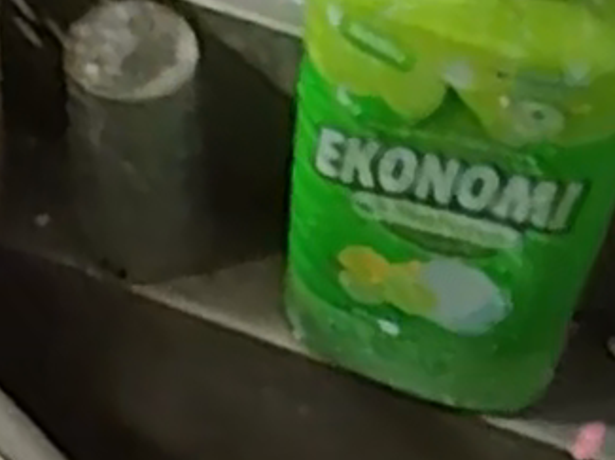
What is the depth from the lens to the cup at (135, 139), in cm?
48.6
